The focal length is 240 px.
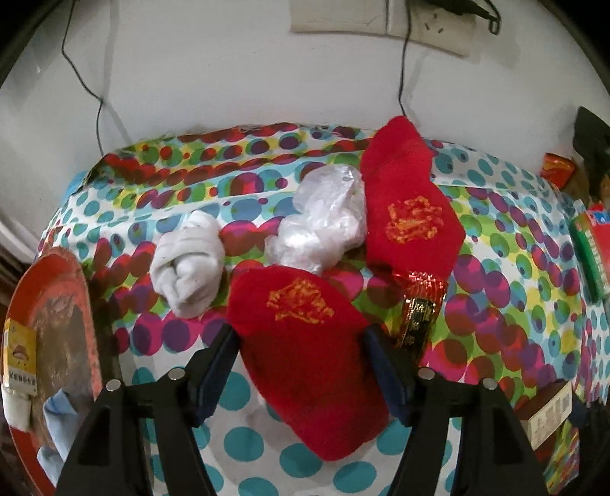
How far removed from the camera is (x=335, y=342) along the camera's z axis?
95 millimetres

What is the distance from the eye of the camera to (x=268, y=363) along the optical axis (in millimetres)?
91

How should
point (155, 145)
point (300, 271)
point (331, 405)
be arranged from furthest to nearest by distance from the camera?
1. point (155, 145)
2. point (300, 271)
3. point (331, 405)

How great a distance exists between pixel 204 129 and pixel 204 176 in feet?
0.278

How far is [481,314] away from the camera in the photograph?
0.125 m

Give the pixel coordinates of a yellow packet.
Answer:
(19, 355)

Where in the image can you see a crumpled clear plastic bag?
(324, 225)

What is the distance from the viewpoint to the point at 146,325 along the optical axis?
141 mm

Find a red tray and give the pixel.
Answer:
[39,280]

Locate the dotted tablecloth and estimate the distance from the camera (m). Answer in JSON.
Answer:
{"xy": [496, 324], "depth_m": 0.119}

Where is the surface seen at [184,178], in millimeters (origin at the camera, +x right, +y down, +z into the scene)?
(-120, -87, 210)

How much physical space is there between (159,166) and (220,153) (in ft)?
0.273

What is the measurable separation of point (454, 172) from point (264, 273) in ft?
0.695

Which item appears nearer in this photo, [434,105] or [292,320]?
[292,320]

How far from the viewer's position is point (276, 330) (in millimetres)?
95

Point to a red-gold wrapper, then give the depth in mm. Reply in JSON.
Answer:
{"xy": [419, 309], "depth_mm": 101}

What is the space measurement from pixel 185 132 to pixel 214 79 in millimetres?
84

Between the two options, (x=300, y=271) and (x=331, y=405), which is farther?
(x=300, y=271)

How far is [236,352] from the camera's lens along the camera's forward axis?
98 millimetres

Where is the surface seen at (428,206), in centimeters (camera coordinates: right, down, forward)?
(6.7, -2.9, 10.7)

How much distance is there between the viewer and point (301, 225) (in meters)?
0.128

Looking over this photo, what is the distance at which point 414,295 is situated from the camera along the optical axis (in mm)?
105
